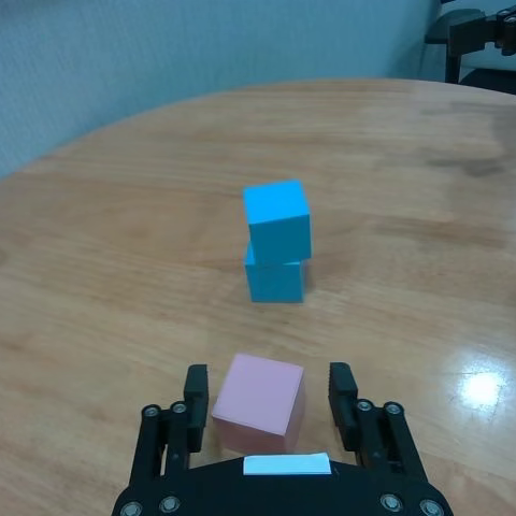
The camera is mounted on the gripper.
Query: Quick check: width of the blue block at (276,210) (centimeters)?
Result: ~2.8 centimeters
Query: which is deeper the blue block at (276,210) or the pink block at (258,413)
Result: the blue block
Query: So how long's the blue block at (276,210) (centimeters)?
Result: ~4.1 centimeters
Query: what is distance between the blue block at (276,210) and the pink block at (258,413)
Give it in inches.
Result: ~3.7 inches
